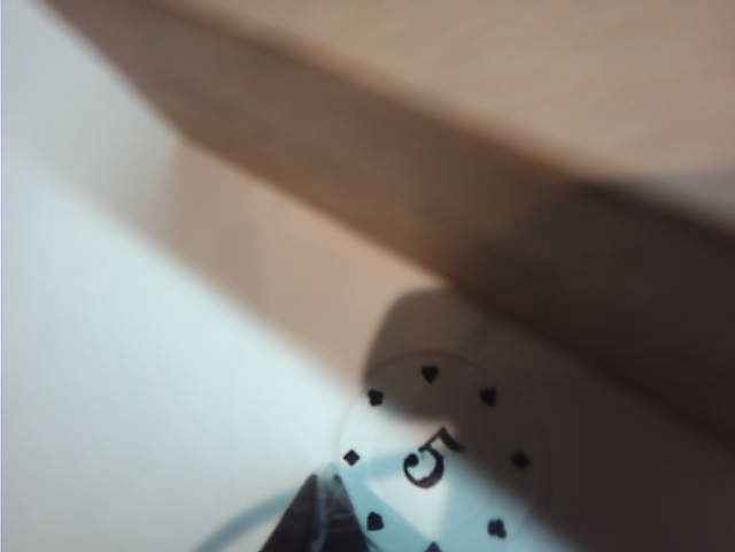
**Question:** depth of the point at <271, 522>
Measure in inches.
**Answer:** about 3.9 inches

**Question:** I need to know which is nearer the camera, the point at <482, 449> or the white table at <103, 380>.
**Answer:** the point at <482, 449>

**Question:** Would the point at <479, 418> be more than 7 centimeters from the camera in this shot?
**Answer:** yes

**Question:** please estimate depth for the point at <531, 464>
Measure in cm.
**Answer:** about 8.8 centimeters

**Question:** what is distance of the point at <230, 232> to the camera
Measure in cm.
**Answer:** about 12.0 centimeters

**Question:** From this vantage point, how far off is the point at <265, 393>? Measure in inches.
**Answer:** about 4.2 inches

